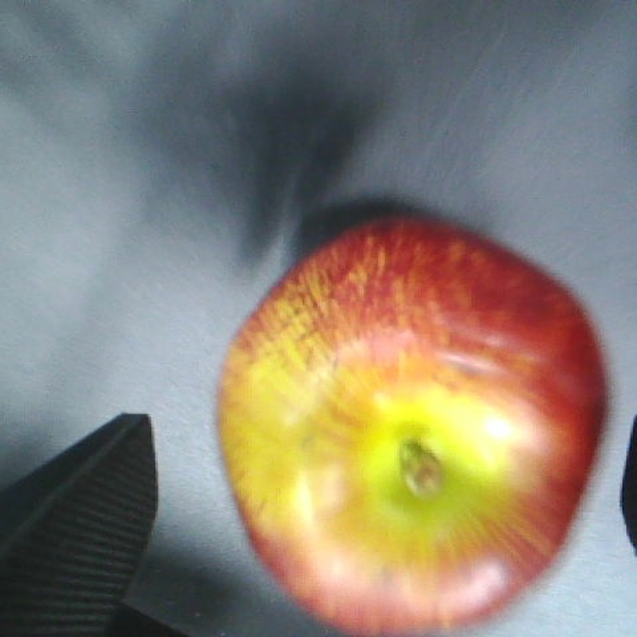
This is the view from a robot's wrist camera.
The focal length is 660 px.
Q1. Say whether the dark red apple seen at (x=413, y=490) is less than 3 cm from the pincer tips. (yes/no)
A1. Yes.

